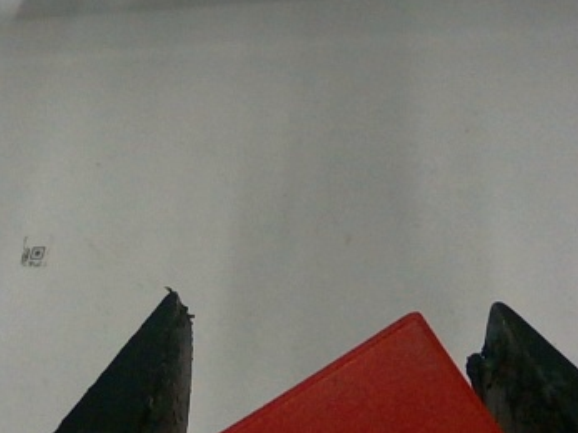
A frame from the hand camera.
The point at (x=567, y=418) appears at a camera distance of 7.6 centimetres.
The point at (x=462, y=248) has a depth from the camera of 32.1 centimetres.
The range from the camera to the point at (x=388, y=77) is 38.8 centimetres.
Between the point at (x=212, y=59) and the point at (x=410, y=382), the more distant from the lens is the point at (x=212, y=59).
